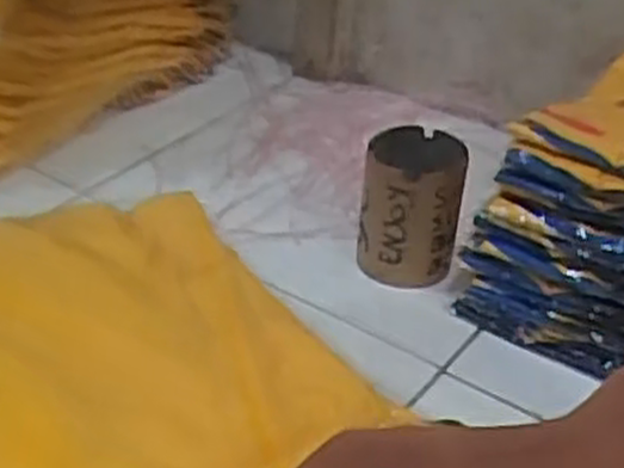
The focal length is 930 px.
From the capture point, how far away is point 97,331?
35.7cm

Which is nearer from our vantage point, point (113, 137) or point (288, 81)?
point (113, 137)

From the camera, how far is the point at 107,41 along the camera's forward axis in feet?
3.200

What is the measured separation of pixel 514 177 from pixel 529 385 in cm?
16.7

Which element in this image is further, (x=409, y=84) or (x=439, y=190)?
(x=409, y=84)

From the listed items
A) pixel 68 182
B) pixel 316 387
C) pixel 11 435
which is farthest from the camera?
pixel 68 182

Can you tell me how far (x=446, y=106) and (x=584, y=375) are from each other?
1.513 ft

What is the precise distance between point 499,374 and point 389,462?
0.552 meters

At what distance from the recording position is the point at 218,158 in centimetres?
96.5

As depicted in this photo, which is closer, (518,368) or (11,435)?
(11,435)

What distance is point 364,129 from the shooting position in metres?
1.029

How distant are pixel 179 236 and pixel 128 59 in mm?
616

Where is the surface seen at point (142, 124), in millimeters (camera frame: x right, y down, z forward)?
(-185, -119, 1016)

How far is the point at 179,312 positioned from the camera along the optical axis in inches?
15.19

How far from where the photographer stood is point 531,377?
0.737m

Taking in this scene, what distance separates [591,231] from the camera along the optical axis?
67.4cm

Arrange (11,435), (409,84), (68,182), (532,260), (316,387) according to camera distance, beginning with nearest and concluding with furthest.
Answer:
(11,435)
(316,387)
(532,260)
(68,182)
(409,84)

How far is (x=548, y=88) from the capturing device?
1014 mm

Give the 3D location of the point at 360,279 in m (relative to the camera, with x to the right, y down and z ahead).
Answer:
(0.043, 0.041, 0.831)

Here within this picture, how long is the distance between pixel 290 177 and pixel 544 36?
296 mm

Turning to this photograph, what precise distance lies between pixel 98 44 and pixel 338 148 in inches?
10.79

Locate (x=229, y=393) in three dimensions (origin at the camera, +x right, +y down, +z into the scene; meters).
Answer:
(-0.031, 0.060, 0.351)

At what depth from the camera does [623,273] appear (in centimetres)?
67.2
